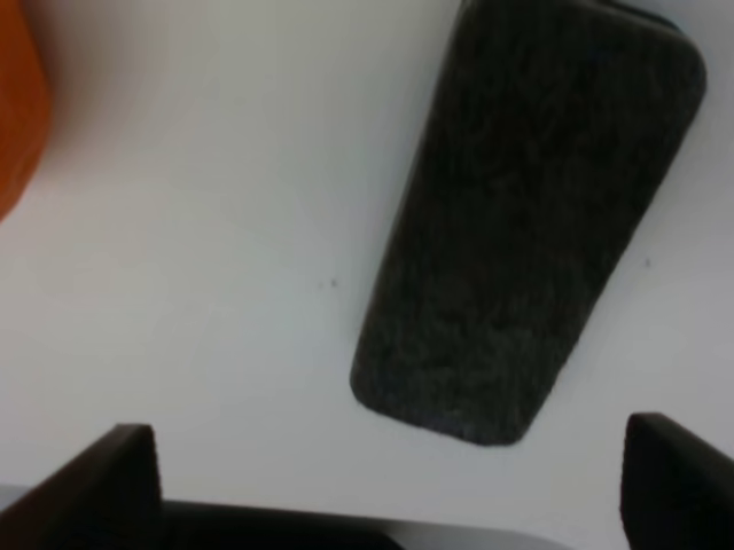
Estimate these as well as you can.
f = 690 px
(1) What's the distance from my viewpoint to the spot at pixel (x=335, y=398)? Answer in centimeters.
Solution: about 21.9 centimeters
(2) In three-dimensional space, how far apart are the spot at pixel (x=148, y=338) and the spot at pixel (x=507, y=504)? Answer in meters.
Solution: about 0.130 meters
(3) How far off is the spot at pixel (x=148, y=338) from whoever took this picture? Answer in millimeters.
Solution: about 216 millimeters
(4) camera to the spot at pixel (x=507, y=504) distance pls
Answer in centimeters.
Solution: about 23.3 centimeters
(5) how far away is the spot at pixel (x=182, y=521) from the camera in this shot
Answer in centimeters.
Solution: about 25.8 centimeters
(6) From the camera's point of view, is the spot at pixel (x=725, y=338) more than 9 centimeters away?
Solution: yes
